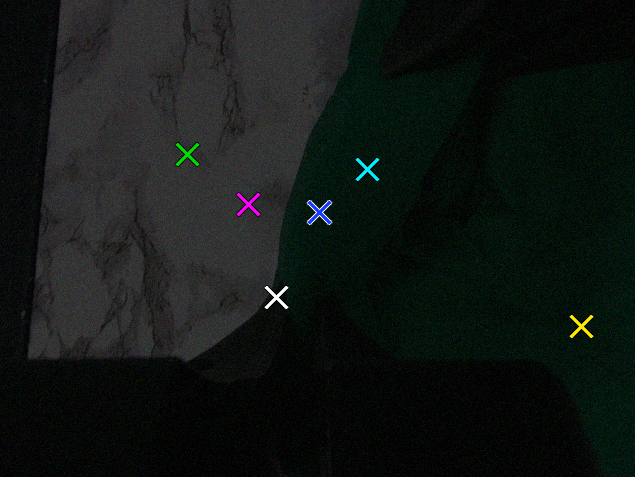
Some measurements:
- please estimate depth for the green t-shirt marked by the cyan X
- Approx. 10.5 cm
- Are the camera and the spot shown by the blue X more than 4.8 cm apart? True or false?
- True
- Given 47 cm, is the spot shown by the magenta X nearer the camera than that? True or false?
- True
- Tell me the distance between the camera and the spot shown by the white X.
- Approx. 12.5 cm
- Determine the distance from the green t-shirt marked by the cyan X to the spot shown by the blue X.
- Approx. 1.8 cm
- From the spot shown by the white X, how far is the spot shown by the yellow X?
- Approx. 13.2 cm
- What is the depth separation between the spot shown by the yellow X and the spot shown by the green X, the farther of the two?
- Approx. 4.0 cm
